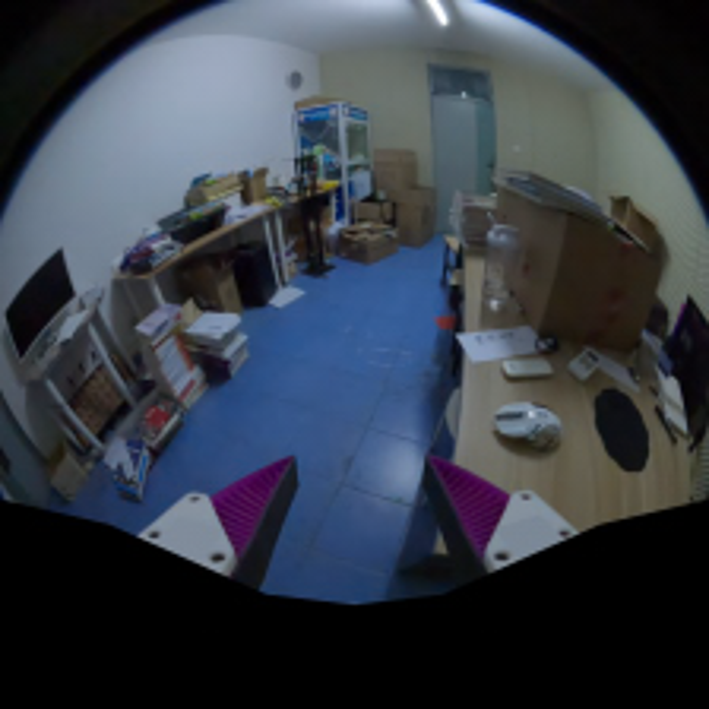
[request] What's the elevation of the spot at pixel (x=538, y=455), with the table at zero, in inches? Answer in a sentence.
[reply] It's 0 in up.
